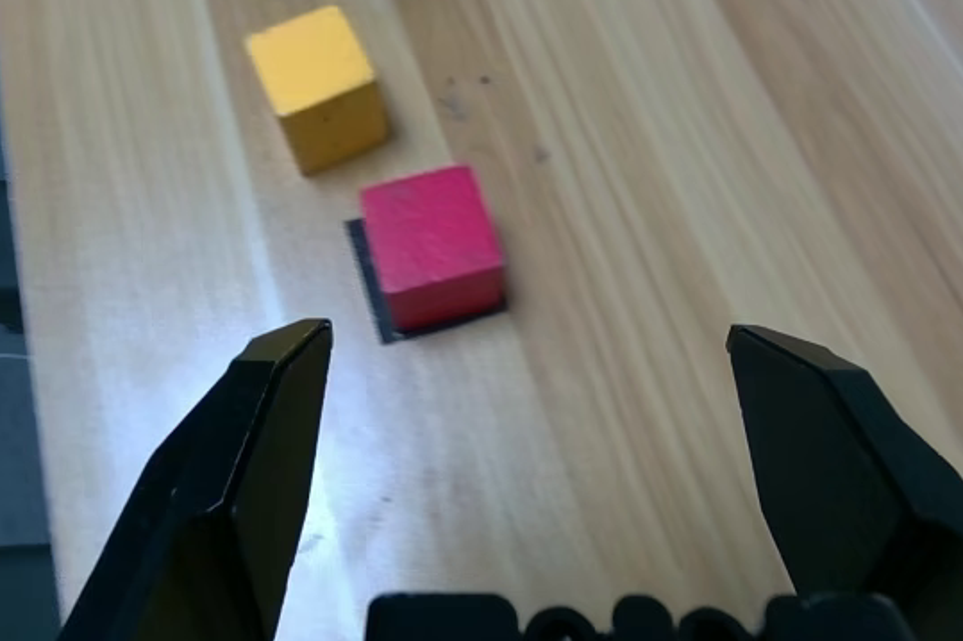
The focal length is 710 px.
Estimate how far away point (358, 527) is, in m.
0.235
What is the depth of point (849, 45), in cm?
30.8
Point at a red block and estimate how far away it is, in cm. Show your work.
Position in the image: (435, 250)
Endpoints: (415, 175), (452, 318)
Apparent span = sqrt((452 - 415)^2 + (318 - 175)^2) = 148 px
Physical span: about 5.2 cm
Depth = focal length * physical span / apparent span = 710 * 5.2 / 148 = 24.9 cm
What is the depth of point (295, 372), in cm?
10.8
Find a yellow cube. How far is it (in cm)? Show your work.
Position in the image: (315, 72)
Endpoints: (293, 20), (351, 156)
Apparent span = sqrt((351 - 293)^2 + (156 - 20)^2) = 148 px
Physical span: about 5.4 cm
Depth = focal length * physical span / apparent span = 710 * 5.4 / 148 = 25.9 cm
